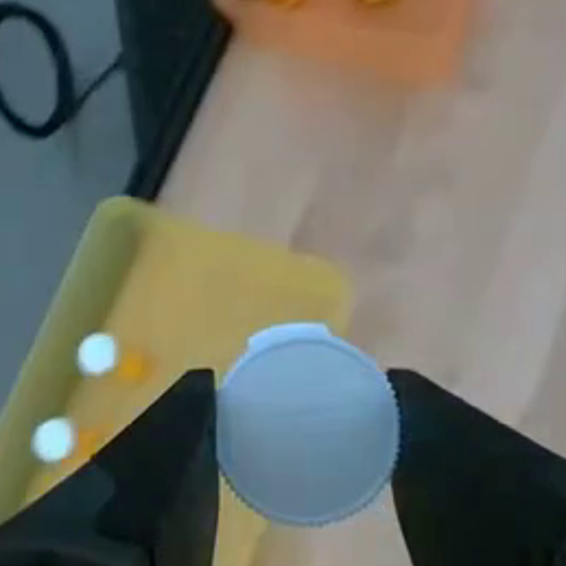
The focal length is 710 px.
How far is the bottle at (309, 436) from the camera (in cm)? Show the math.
Real size ≈ 2.8 cm
Endpoints: (309, 322), (309, 527)
Apparent size = 527 − 322 = 205 px
Depth = focal length × real size / apparent size = 710 × 2.8 / 205 = 9.7 cm
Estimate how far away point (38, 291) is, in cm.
149.5
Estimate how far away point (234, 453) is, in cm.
9.6
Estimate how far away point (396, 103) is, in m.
0.523
